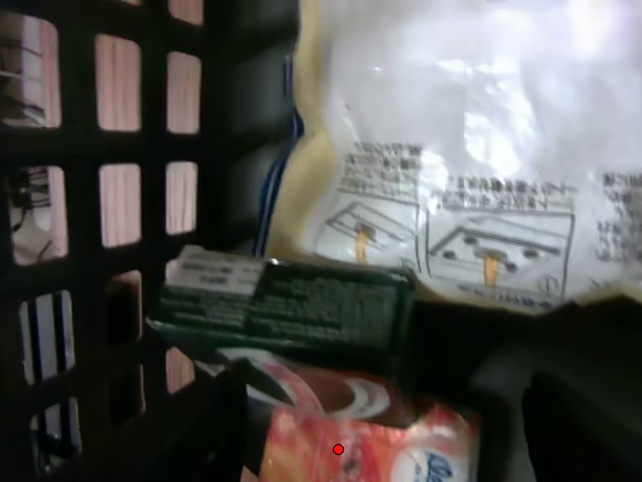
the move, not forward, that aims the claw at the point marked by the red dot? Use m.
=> left: 0.014 m / down: 0.059 m
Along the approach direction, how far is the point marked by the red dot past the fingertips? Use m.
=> about 0.033 m
